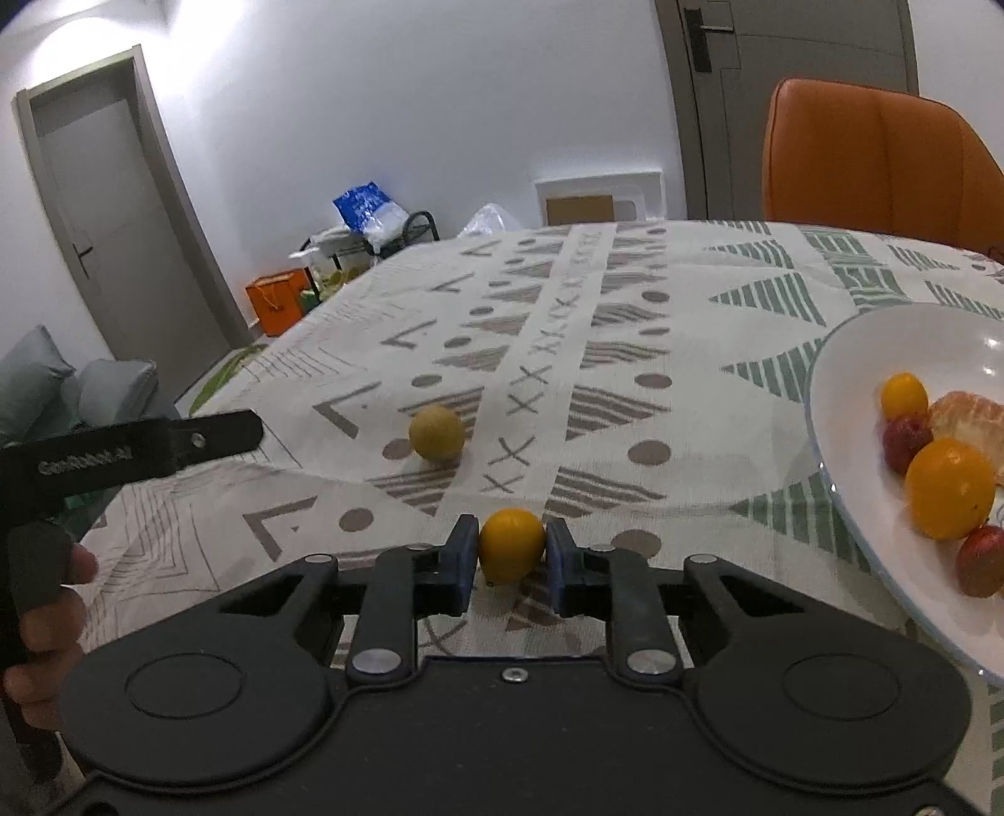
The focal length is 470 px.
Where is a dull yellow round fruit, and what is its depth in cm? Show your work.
Pixel: (437, 432)
Edge pixels: (410, 422), (463, 447)
Size in the image = sqrt((463 - 410)^2 + (447 - 422)^2) = 59 px
True size ≈ 2.8 cm
Distance from the camera = focal length * true size / size in the image = 470 * 2.8 / 59 = 22.3 cm
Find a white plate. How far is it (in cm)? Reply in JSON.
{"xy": [841, 464], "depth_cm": 12.8}
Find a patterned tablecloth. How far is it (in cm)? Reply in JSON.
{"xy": [565, 351], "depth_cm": 26.3}
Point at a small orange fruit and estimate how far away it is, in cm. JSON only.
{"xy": [512, 545], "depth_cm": 12.7}
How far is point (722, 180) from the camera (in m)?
1.320
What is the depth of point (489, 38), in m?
1.238
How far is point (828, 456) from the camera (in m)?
0.126
